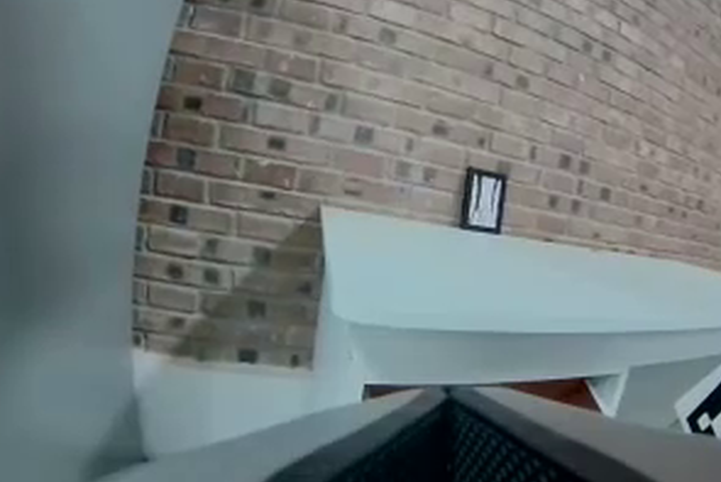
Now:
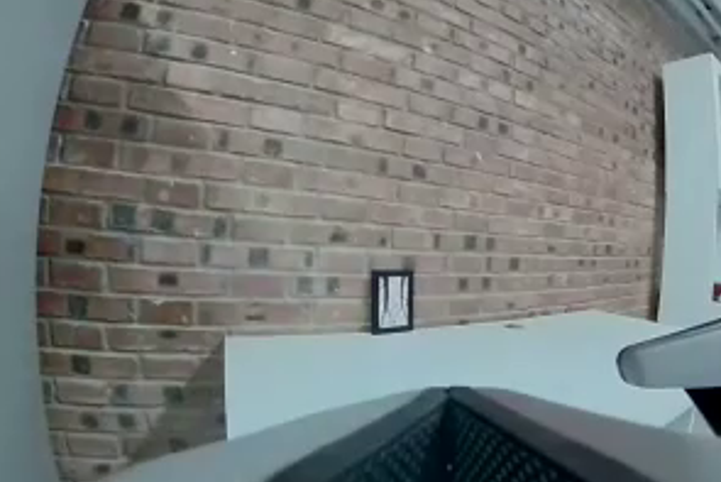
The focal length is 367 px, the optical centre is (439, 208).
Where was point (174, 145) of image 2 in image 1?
[297, 23]
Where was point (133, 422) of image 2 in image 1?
[217, 278]
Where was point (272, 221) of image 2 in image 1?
[380, 104]
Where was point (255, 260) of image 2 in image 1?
[360, 138]
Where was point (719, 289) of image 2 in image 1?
out of view
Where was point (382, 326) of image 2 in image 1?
[471, 223]
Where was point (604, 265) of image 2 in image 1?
[694, 220]
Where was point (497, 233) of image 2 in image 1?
[591, 158]
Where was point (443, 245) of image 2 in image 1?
[538, 158]
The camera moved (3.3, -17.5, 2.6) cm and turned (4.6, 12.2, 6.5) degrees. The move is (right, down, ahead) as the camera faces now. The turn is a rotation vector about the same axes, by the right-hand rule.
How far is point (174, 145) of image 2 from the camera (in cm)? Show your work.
Same point in image 1: (297, 23)
Lens distortion: too large to triangulate
Estimated depth ≈ 63.8 cm
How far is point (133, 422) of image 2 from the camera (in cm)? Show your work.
Same point in image 1: (217, 278)
Lens distortion: too large to triangulate
Estimated depth ≈ 56.2 cm
